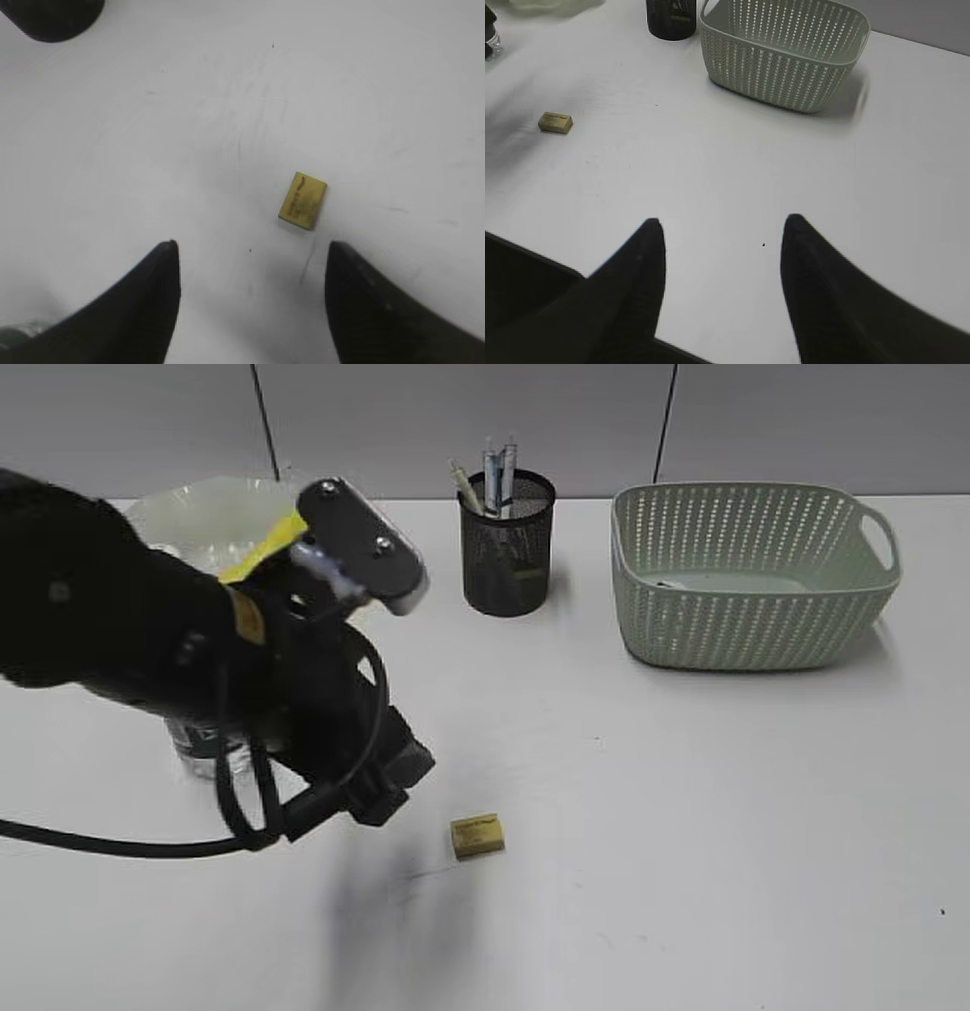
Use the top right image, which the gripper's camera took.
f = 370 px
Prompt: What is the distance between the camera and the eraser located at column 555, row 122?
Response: About 44.0 centimetres

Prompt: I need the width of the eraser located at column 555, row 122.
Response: About 2.4 centimetres

